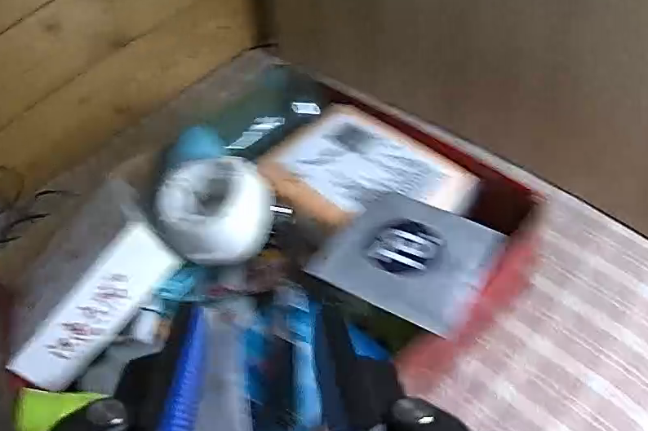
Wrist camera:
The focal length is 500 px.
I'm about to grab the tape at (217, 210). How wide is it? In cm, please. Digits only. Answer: 7
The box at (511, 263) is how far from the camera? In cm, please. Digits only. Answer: 24
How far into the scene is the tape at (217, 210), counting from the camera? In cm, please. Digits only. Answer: 27
